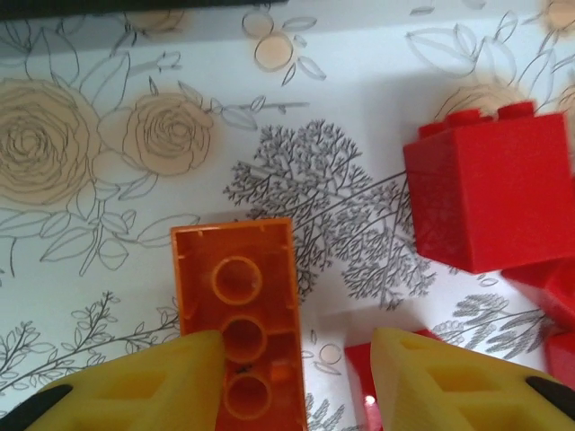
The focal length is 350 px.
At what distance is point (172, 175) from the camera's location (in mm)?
111

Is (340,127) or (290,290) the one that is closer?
(290,290)

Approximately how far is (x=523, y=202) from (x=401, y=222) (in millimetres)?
38

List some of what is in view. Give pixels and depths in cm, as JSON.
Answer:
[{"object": "upturned orange lego", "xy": [236, 287], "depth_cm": 9.6}]

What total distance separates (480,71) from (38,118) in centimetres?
14.5

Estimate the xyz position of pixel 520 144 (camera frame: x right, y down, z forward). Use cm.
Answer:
(5.9, -1.8, 8.9)

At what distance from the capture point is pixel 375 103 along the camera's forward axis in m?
0.117

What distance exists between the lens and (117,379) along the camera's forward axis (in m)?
0.068

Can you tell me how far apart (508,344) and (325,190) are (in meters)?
0.087

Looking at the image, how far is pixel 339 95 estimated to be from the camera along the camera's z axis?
0.378ft

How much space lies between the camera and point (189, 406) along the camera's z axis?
67mm

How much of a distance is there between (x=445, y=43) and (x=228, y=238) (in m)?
0.098

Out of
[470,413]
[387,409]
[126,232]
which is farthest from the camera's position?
[126,232]

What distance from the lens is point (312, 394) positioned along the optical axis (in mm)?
119

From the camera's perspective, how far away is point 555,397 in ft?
0.190

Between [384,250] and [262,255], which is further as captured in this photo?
[384,250]

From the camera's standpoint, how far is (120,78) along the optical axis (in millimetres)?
108

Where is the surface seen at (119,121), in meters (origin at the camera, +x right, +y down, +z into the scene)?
(-0.053, -0.030, 0.109)
